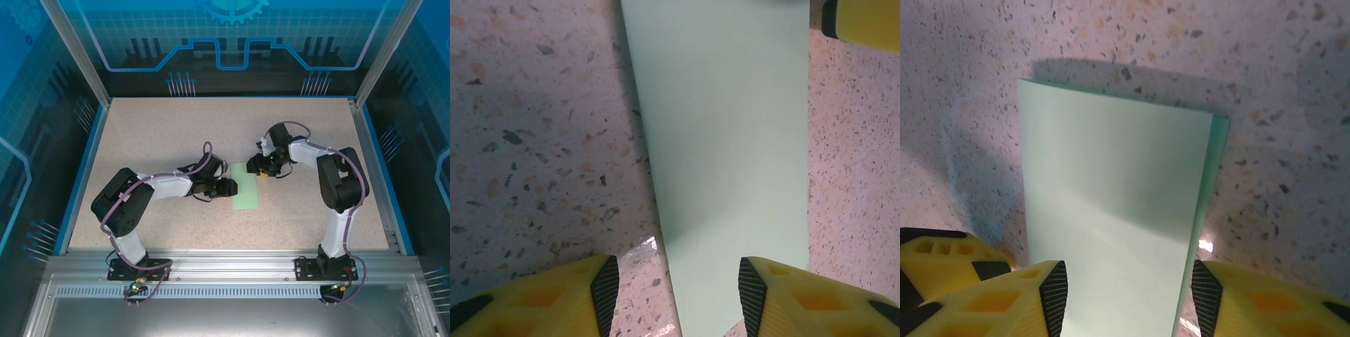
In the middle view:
Distance from the jaw tips to the sheet seen at <724, 140> along the approach axis, in centimeters? Use a full sentence.
The approach depth from the fingertips to the sheet seen at <724, 140> is about 4.3 cm.
What would it take, sideways and vertically, for the arm to point at the sheet seen at <724, 140>, in centimeters? Use a full sentence.
In its own frame, the gripper should go toward the sheet seen at <724, 140> by 1.9 cm right and 3.0 cm up.
